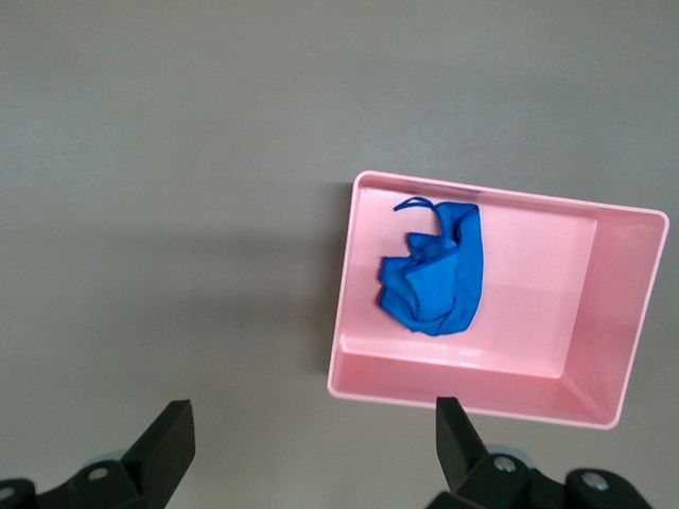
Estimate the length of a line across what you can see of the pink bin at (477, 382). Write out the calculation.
True size ~ 33.5 cm
Opposite edges: (342, 282), (642, 322)
Size in the image = sqrt((642 - 342)**2 + (322 - 282)**2) = 303 px
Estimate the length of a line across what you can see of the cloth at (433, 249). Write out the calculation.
True size ~ 16.0 cm
Opposite edges: (423, 333), (440, 203)
Size in the image = sqrt((440 - 423)**2 + (333 - 203)**2) = 131 px
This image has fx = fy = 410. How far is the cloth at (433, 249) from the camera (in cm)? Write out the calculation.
Distance = focal length * true size / size in the image = 410 * 16.0 / 131 = 50.1 cm
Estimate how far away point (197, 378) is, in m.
0.547
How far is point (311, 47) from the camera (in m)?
0.479
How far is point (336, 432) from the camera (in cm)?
55.9
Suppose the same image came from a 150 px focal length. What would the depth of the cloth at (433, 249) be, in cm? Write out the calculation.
Distance = focal length * true size / size in the image = 150 * 16.0 / 131 = 18.3 cm
